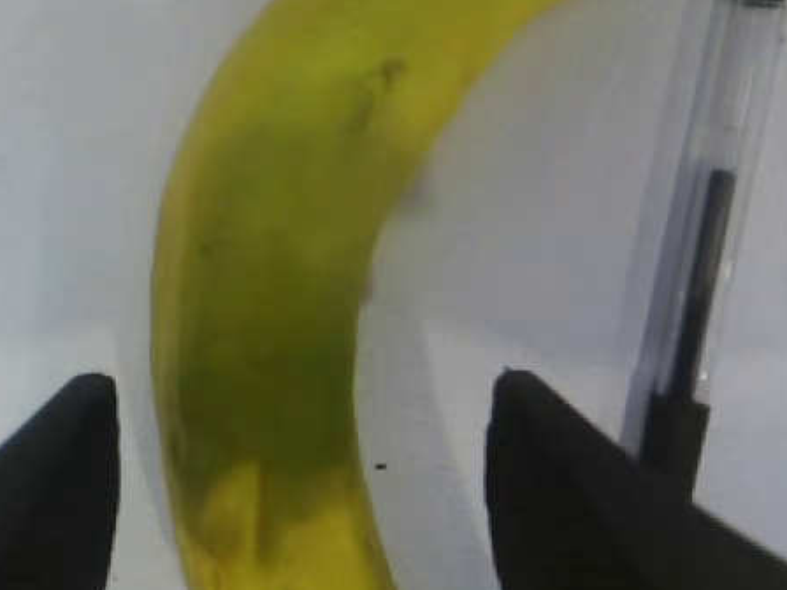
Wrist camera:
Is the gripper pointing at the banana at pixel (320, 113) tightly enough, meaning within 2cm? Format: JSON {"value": false}
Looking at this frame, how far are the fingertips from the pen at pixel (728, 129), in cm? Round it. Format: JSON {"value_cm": 10}
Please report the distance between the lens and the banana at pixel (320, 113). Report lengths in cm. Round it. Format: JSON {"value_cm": 12}
